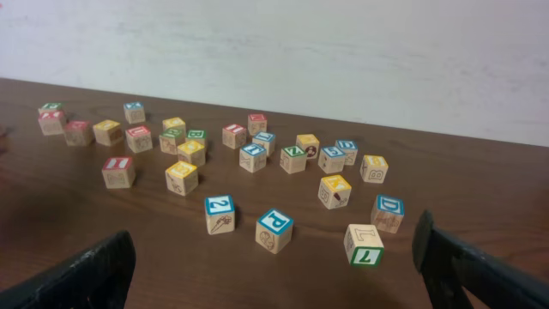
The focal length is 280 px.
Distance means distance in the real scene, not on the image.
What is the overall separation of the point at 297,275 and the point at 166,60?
525 mm

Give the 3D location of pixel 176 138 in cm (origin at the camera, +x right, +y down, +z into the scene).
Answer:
(-14.9, -2.3, 43.3)

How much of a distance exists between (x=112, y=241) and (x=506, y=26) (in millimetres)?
656

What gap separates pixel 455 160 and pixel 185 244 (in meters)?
0.478

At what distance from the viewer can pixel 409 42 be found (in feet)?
1.694

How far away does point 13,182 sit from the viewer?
0.363 m

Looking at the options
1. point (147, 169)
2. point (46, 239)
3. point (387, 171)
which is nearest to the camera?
point (46, 239)

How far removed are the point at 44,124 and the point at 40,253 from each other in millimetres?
268

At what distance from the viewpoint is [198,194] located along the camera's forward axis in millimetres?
370

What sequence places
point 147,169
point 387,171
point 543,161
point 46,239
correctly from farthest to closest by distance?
1. point 543,161
2. point 387,171
3. point 147,169
4. point 46,239

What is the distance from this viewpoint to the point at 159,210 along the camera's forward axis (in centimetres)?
34.0

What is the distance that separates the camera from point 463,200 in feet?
1.324

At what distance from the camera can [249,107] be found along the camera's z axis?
63.1 cm

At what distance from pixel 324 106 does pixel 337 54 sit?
10.9 cm

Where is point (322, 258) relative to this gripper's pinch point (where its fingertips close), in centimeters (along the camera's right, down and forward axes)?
(5.5, 7.8, 20.2)

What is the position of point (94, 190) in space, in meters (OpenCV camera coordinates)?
(-0.231, 0.049, 0.360)

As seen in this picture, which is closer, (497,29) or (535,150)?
(497,29)

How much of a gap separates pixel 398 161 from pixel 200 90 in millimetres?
436

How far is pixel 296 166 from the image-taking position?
0.427 metres

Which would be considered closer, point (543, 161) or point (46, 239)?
point (46, 239)

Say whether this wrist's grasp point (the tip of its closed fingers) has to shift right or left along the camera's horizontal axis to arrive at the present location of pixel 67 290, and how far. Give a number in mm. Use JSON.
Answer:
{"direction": "left", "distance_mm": 46}

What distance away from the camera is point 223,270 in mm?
276

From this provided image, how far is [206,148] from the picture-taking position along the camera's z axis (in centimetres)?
46.8

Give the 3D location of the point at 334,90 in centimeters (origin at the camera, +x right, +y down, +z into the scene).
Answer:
(13.0, -13.1, 58.3)

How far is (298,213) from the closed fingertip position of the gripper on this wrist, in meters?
0.264

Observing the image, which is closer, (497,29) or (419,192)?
(419,192)

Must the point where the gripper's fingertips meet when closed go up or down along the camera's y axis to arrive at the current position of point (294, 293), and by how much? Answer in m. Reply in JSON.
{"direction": "down", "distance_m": 0.097}
